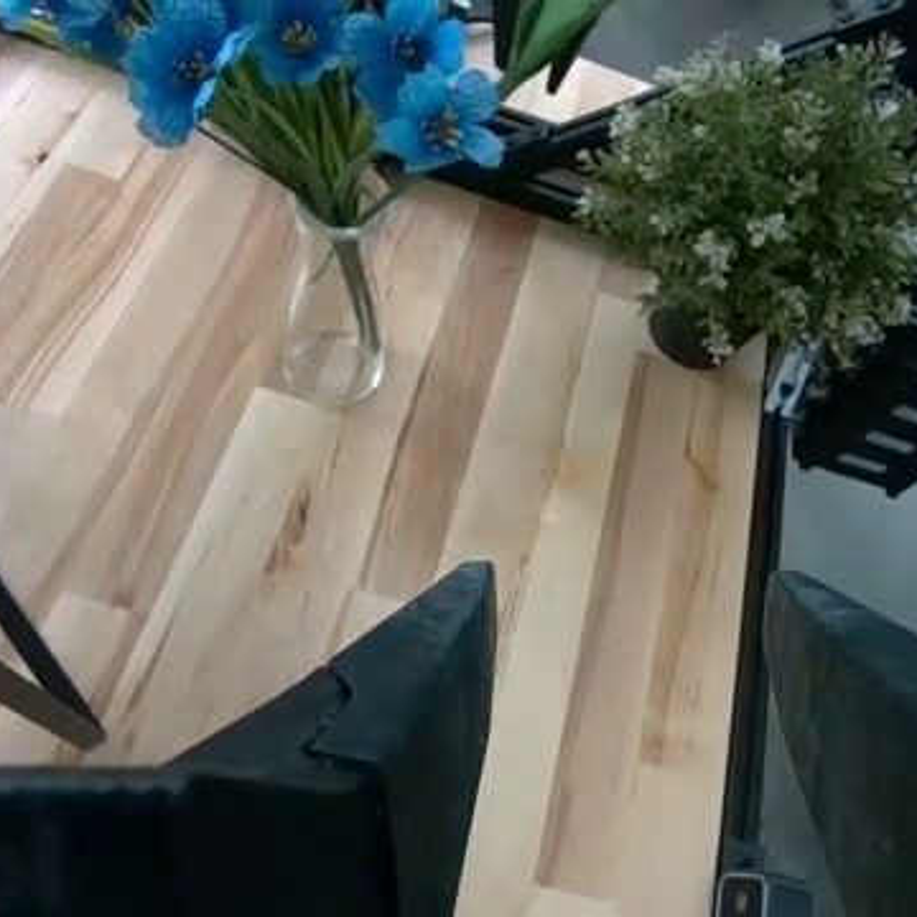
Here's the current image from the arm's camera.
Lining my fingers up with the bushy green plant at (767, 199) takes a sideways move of 8.8 cm right.
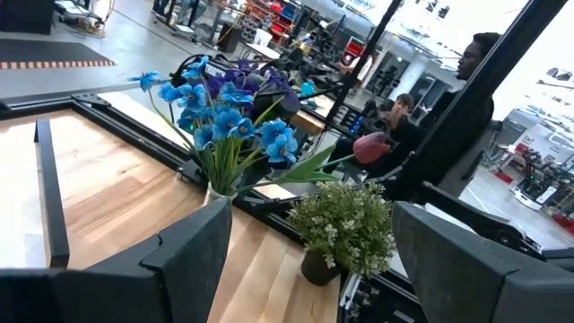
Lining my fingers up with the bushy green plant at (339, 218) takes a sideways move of 7.4 cm right.
